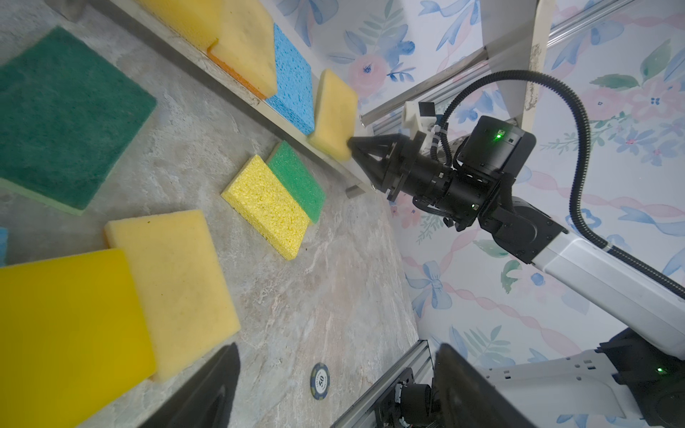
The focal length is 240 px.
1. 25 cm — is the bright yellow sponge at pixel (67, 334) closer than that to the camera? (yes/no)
yes
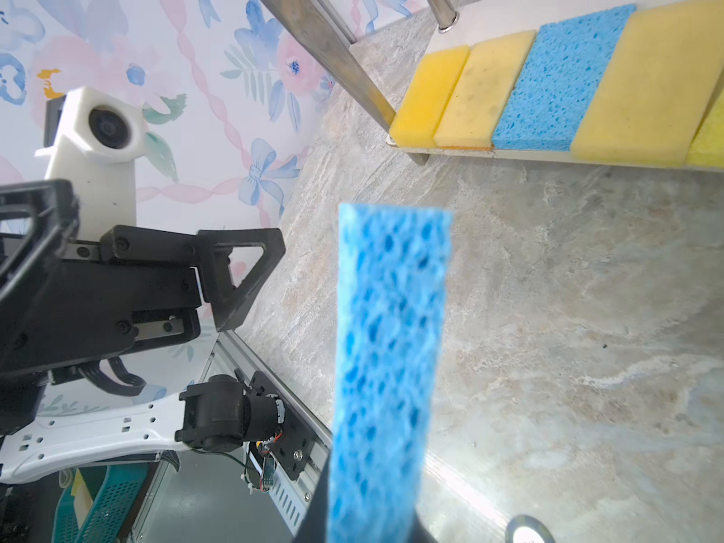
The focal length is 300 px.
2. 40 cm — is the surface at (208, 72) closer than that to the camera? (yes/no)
no
